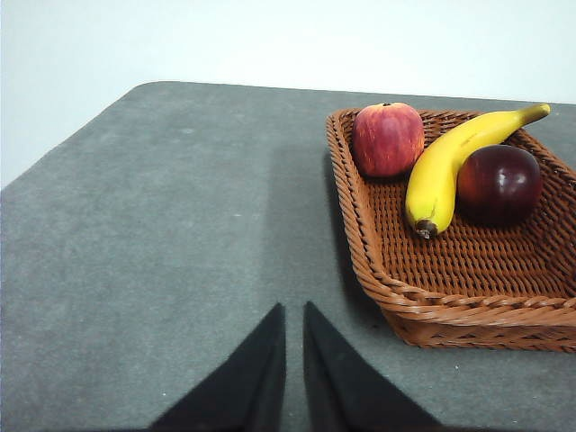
Prompt: For a two-finger grasp, how wide is the apple at (387, 137)? In cm, please. Roughly is fine. Number only.
Response: 7

Prompt: How far from the camera would you say the purple fruit at (499, 183) is? In cm, please. Roughly is fine. Number only.
Response: 32

Prompt: i need the depth for the banana at (445, 162)
In cm, please. Roughly is fine. Number only.
Response: 36

